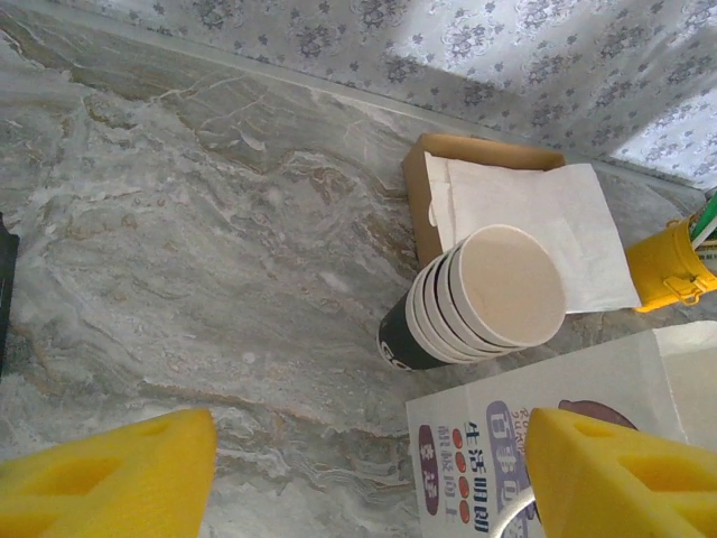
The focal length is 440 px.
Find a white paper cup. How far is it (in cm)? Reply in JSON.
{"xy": [504, 279], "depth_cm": 34.1}
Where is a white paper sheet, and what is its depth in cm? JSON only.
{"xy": [558, 206], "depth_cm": 55.0}
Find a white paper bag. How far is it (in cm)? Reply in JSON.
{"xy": [651, 380], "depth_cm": 19.2}
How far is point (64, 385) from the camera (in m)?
0.337
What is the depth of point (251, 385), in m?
0.386
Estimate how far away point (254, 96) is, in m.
0.508
